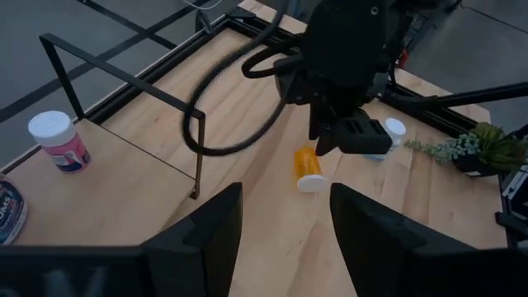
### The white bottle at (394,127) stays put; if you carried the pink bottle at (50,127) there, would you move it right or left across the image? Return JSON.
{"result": "right"}

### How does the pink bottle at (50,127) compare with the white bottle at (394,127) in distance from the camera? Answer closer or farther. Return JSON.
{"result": "closer"}

